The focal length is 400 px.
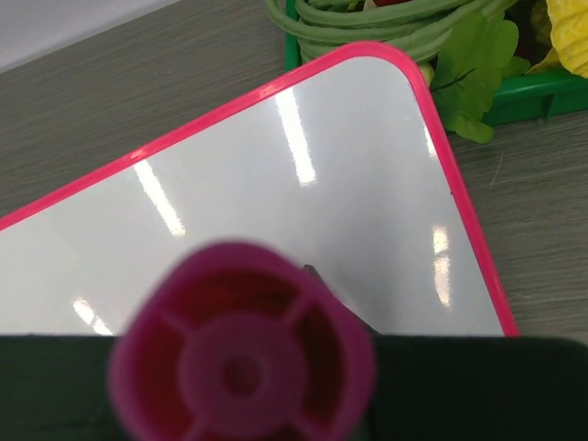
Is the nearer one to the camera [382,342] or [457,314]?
[382,342]

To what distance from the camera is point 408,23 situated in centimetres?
27.1

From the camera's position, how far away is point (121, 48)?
0.51 m

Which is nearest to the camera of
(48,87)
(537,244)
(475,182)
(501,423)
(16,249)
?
(501,423)

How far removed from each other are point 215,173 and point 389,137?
2.96 inches

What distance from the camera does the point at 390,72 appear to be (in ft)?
0.51

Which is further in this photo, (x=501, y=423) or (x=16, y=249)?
(x=16, y=249)

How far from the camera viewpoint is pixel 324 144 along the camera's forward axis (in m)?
0.17

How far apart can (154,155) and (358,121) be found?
91 millimetres

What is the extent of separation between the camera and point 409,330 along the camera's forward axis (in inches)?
7.15

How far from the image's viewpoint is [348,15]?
0.930 feet

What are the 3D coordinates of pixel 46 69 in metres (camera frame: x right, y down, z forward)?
(-0.351, -0.214, 0.563)

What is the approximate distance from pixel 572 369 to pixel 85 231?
0.20 meters

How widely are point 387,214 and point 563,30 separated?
0.493ft

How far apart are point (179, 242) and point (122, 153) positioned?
311 mm

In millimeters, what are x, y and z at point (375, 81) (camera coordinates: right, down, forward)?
(32, -54, 158)

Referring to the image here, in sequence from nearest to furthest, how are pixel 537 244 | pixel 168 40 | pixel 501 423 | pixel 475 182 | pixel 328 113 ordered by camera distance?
pixel 501 423 < pixel 328 113 < pixel 537 244 < pixel 475 182 < pixel 168 40

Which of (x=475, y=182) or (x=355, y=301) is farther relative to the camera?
(x=475, y=182)

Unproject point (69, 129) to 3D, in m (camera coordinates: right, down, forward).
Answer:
(-0.283, -0.115, 0.501)

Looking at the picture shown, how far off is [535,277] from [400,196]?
0.542 ft

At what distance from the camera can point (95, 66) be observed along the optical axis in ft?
1.72

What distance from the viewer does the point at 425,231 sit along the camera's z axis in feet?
0.55

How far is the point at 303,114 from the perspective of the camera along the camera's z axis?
16.5 cm
